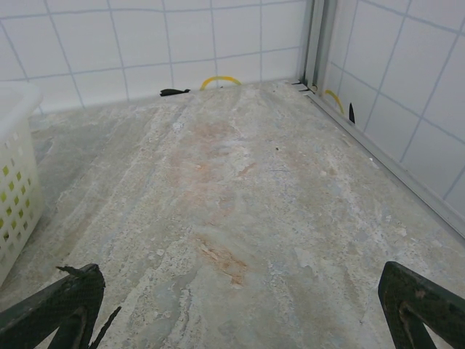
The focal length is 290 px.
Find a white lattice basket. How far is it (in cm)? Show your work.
Position in the image: (22, 200)
Opposite edges: (21, 83), (21, 249)
Size in the image = 249 - 83 = 166 px
Real size ≈ 12.5 cm
Depth = focal length · real size / size in the image = 290 · 12.5 / 166 = 21.8 cm
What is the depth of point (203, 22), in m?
0.423
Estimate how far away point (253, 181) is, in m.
0.282
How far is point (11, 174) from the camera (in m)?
0.186
